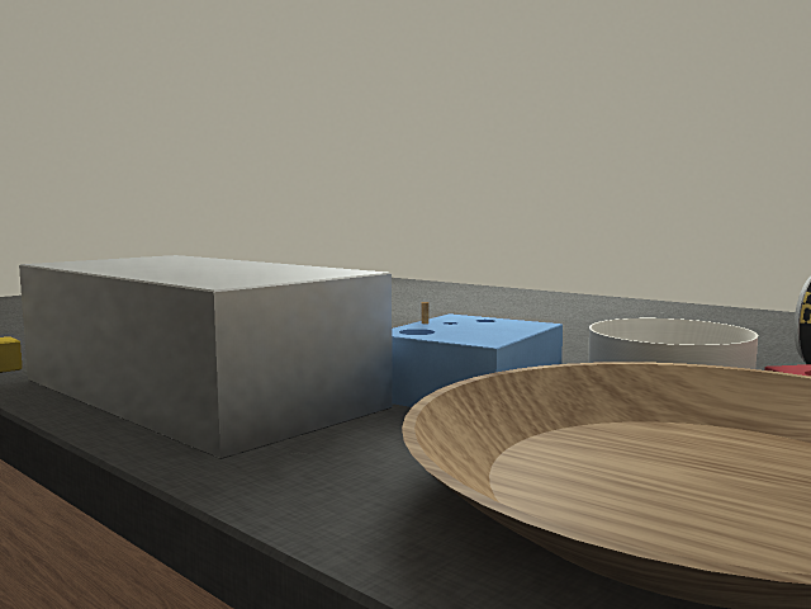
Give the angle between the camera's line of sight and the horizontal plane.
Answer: about 8 deg
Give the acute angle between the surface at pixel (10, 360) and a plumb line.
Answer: about 0 deg
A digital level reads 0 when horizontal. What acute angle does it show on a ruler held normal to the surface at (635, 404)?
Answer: about 54 deg
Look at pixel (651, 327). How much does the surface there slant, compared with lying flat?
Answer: about 89 deg
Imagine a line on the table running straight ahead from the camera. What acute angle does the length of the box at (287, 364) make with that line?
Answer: about 47 deg
